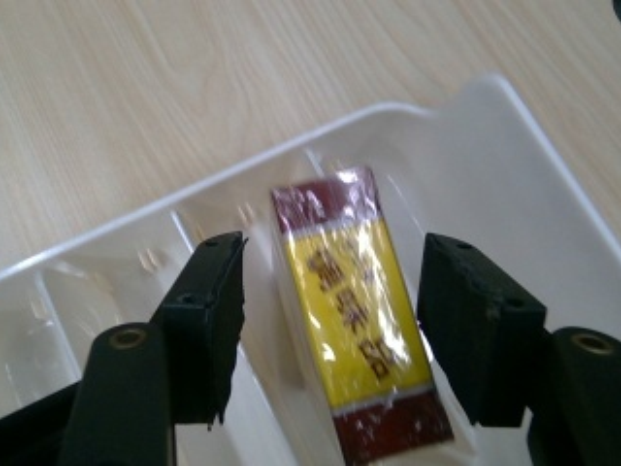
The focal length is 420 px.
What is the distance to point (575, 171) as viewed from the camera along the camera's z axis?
9.56 inches

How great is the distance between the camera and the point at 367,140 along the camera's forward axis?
215mm

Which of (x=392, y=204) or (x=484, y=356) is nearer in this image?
(x=484, y=356)

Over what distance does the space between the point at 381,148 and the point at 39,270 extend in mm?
164

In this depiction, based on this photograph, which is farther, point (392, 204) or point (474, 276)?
point (392, 204)

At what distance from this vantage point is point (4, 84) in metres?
0.219

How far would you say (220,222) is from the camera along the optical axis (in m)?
0.207

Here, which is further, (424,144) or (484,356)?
(424,144)

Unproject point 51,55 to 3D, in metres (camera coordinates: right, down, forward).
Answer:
(-0.144, -0.099, 0.226)

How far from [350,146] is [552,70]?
13.6cm

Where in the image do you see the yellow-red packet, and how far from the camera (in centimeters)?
(359, 315), 11.5 centimeters

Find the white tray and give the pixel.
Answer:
[550, 166]

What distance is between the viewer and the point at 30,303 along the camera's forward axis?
178mm

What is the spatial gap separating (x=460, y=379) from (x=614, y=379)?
0.091 ft

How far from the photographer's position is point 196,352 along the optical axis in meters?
0.073

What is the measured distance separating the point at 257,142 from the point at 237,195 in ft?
0.110

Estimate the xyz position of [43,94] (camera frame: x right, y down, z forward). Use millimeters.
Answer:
(-145, -75, 220)

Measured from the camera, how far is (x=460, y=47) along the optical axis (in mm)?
252

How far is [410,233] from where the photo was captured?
0.727ft
